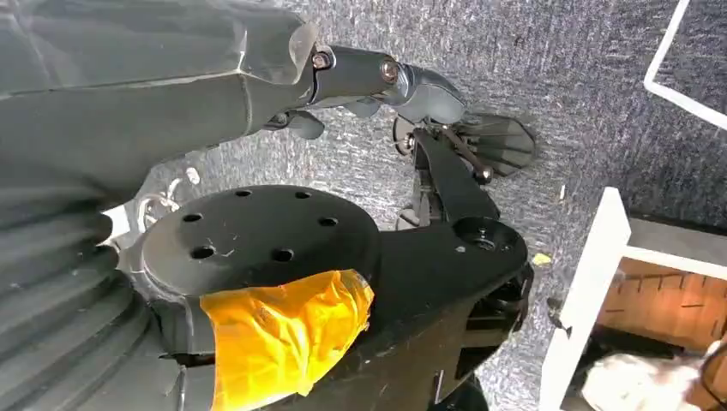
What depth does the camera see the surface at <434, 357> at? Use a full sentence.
From the viewpoint of this photo, the surface at <434, 357> is 21.9 cm away.
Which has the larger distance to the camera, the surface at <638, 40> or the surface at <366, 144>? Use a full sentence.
For the surface at <638, 40> versus the surface at <366, 144>, the deeper object is the surface at <366, 144>.
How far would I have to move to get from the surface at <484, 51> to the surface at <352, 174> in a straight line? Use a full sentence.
The segment joining the surface at <484, 51> and the surface at <352, 174> has a length of 36.9 cm.
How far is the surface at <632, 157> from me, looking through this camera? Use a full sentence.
From the viewpoint of this photo, the surface at <632, 157> is 55.4 cm away.
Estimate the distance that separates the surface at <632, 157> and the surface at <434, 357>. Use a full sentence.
The distance from the surface at <632, 157> to the surface at <434, 357> is 52.1 cm.
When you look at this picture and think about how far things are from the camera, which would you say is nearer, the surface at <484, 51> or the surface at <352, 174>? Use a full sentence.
Between the surface at <484, 51> and the surface at <352, 174>, the one more in the foreground is the surface at <484, 51>.
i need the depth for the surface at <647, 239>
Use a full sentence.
The estimated depth of the surface at <647, 239> from the camera is 50.1 cm.
